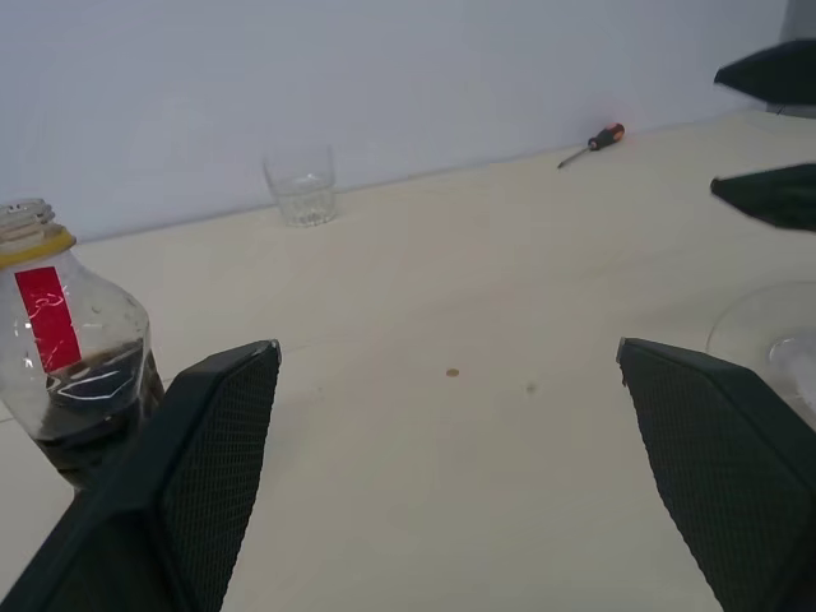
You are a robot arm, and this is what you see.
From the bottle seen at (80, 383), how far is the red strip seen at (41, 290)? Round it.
4 centimeters.
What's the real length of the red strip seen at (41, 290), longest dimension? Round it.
3 centimeters.
